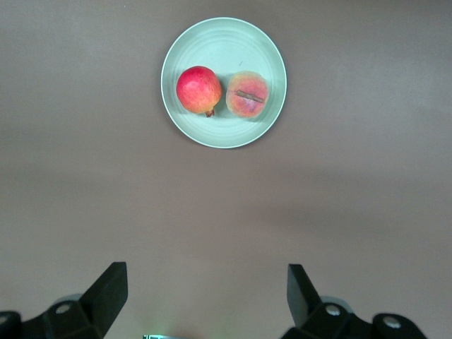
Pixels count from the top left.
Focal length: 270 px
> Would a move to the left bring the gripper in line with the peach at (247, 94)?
No
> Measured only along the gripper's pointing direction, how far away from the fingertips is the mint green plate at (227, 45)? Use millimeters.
The along-axis distance from the fingertips to the mint green plate at (227, 45) works out to 359 millimeters.
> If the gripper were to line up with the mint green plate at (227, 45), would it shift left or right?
The mint green plate at (227, 45) is positioned to the gripper's right.
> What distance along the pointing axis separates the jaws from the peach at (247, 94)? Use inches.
The approach depth from the fingertips to the peach at (247, 94) is about 12.3 inches.
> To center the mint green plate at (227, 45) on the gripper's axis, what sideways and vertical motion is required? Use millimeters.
In gripper coordinates, pointing the fingers straight at the mint green plate at (227, 45) calls for a shift of 13 millimeters to the right and 246 millimeters up.
